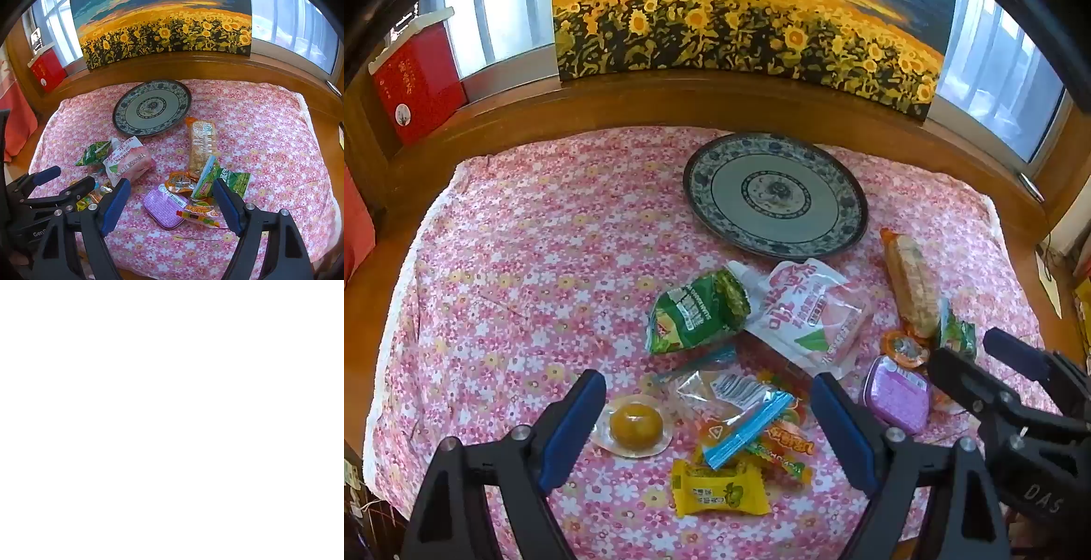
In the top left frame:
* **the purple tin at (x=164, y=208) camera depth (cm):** 15.3
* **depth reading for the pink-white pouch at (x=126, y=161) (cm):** 17.4
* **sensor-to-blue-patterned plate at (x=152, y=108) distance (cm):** 27.7
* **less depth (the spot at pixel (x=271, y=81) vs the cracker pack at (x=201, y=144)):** cracker pack at (x=201, y=144)
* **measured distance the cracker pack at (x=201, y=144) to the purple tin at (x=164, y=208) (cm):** 10.2
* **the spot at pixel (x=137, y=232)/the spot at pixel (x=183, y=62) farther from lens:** spot at pixel (x=183, y=62)
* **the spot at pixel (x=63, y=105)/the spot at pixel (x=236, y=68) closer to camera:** spot at pixel (x=236, y=68)
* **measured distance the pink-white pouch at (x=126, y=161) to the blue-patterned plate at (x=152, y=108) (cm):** 14.7
